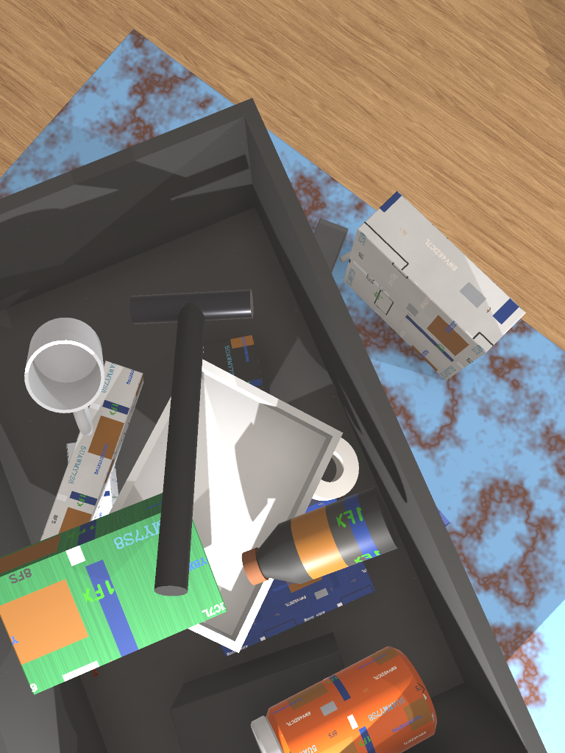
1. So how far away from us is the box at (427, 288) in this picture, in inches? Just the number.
27.2
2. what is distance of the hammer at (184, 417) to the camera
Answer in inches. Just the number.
24.6
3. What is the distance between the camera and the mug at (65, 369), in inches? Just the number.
28.3
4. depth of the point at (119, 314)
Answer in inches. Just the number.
34.2
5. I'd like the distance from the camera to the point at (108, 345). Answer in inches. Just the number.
34.0
